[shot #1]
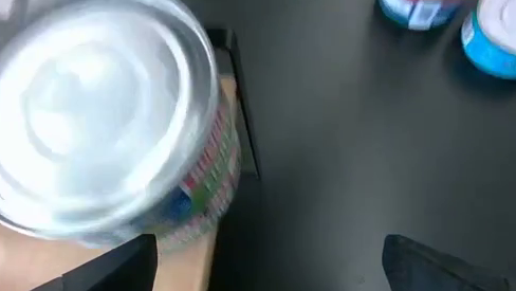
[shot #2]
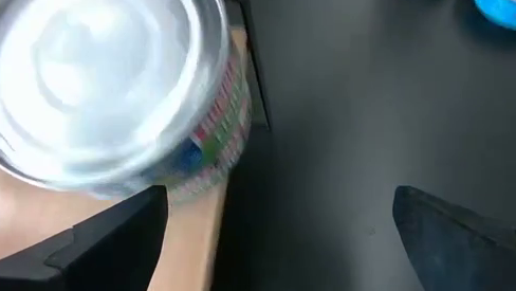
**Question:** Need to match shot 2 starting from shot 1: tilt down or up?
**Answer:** down

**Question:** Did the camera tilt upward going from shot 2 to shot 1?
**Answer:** yes

